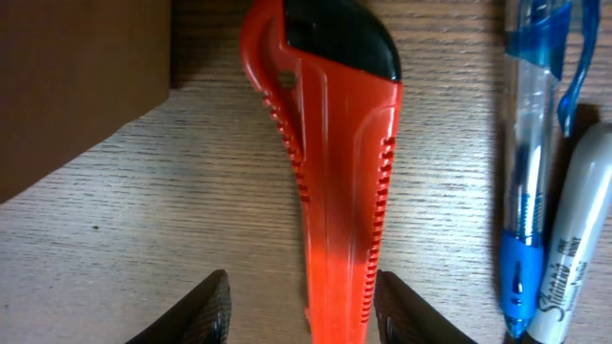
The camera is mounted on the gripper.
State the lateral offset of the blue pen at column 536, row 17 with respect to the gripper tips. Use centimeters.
right by 5.1 centimeters

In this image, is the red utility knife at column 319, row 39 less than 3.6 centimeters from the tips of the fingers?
no

